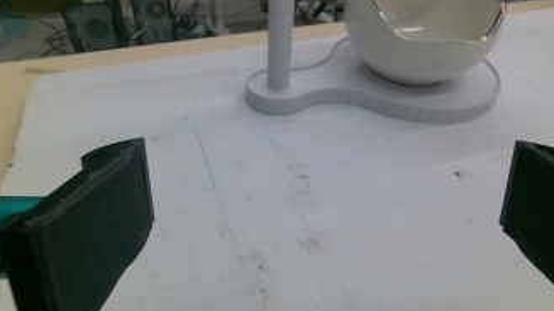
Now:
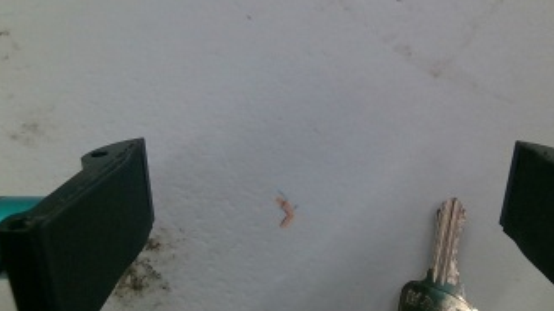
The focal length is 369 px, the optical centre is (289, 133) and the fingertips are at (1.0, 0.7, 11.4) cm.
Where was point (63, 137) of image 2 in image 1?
[333, 257]
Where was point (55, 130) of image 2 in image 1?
[327, 250]
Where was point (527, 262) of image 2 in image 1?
out of view
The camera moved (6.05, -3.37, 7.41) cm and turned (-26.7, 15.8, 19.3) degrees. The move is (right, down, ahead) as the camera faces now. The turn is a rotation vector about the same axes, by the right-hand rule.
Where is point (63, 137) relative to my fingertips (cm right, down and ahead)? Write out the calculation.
Match in image 1: (333, 257)
Lens distortion: small
Corrected for the turn = (333, 257) rotated by (26.7, -15.8, -19.3) degrees = (239, 79)
Shift in x = 239 - 63 = 176 px
Pixels from centre = 239 - 289 = -50 px
Depth = (focal length * move right - pixels from centre * move ahead) / shift = (369 * 6.05 - (-50) * 7.41) / 176 = (2232.45 - (-370.5)) / 176 = 2602.95 / 176 = 14.8 cm
Right of the camera = (x - centre x) * depth / focal length = (63 - 289) * 14.8 / 369 = -9.1 cm
Down from the camera = (y - centre y) * depth / focal length = (137 - 133) * 14.8 / 369 = 0.2 cm
From the fingertips = (right, down, depth) - fingertips = (-9.1, 0.2, 14.8) - (1.0, 0.7, 11.4) = (-10.1, -0.5, 3.4) cm
Is that point where the fingertips would close? no
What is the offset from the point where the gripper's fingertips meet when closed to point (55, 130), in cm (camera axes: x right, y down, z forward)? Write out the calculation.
Match in image 1: (327, 250)
Lens distortion: small
Corrected for the turn = (327, 250) rotated by (26.7, -15.8, -19.3) degrees = (232, 75)
Shift in x = 232 - 55 = 177 px
Pixels from centre = 232 - 289 = -57 px
Depth = (focal length * move right - pixels from centre * move ahead) / shift = (369 * 6.05 - (-57) * 7.41) / 177 = (2232.45 - (-422.37)) / 177 = 2654.82 / 177 = 15.0 cm
Right of the camera = (x - centre x) * depth / focal length = (55 - 289) * 15.0 / 369 = -9.5 cm
Down from the camera = (y - centre y) * depth / focal length = (130 - 133) * 15.0 / 369 = -0.1 cm
From the fingertips = (right, down, depth) - fingertips = (-9.5, -0.1, 15.0) - (1.0, 0.7, 11.4) = (-10.5, -0.8, 3.6) cm
Is that point where the fingertips would close? no
